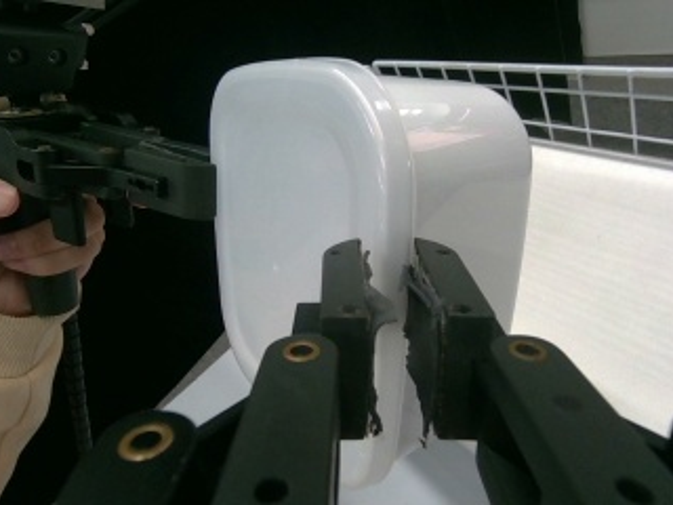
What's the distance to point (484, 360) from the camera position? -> 2.8 in.
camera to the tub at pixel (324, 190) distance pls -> 5.4 in.
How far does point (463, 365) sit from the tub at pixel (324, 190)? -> 3.1 in.
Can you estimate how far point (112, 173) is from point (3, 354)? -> 5.8 in.
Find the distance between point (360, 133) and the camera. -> 4.3 in.
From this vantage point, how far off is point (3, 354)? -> 10.1 in.
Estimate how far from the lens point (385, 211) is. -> 4.2 in.
